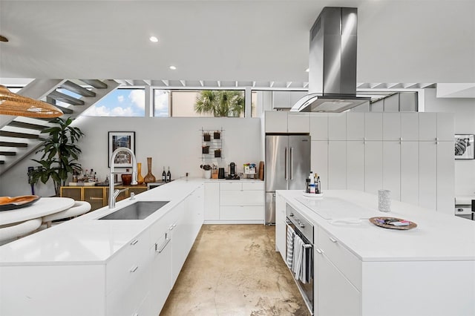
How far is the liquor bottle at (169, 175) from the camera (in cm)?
509.0
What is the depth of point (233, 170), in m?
5.00
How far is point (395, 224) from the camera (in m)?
1.54
